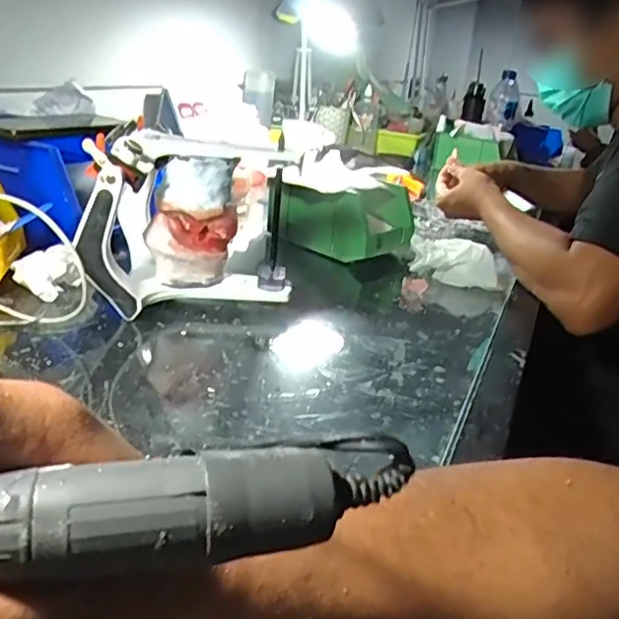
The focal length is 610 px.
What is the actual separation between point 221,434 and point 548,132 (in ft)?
5.124

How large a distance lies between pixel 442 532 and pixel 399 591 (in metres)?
0.031

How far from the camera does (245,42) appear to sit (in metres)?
1.323

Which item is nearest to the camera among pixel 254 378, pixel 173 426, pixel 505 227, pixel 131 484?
pixel 131 484

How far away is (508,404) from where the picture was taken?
46.6 cm

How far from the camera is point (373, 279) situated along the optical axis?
0.714 metres

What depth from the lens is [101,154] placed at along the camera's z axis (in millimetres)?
466

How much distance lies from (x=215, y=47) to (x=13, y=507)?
140.1 cm

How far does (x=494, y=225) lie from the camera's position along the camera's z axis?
835 mm

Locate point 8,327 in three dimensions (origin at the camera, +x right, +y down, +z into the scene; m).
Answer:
(-0.248, 0.015, 0.500)

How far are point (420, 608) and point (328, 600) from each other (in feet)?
0.124

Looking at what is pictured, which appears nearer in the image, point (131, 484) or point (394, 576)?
point (131, 484)

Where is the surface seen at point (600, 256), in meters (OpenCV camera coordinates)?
(0.294, -0.053, 0.610)

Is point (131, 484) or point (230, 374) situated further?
point (230, 374)

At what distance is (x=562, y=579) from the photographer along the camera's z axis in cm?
24.5

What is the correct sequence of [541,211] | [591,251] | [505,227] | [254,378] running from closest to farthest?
[254,378], [591,251], [505,227], [541,211]

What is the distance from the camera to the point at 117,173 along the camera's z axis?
457mm

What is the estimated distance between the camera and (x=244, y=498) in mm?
150

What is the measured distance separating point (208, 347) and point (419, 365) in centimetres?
17.7

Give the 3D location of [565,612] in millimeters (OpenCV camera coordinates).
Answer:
(102, 121, 242)

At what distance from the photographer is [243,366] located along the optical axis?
18.75 inches

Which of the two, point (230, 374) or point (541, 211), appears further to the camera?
point (541, 211)

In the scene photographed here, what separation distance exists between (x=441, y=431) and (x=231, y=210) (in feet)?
0.870
